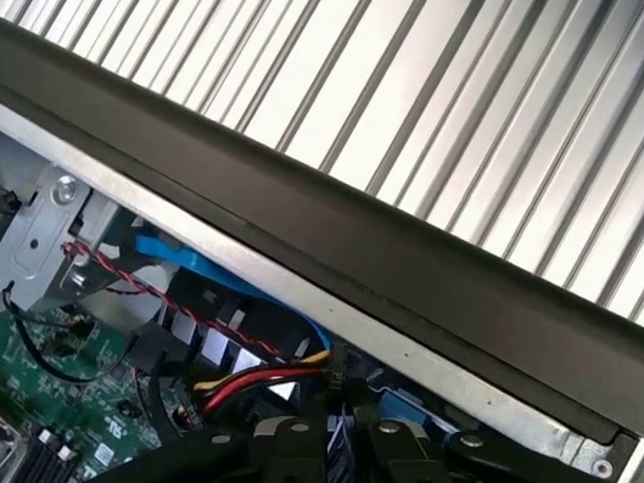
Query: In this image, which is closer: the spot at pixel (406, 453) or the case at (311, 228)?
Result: the spot at pixel (406, 453)
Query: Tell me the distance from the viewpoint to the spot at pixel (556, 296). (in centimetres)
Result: 15.1cm
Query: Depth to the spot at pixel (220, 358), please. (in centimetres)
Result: 24.4cm
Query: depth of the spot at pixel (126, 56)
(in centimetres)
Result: 42.8cm
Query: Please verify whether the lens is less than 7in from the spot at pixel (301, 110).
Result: no
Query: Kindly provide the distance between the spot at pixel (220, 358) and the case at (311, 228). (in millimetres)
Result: 111mm
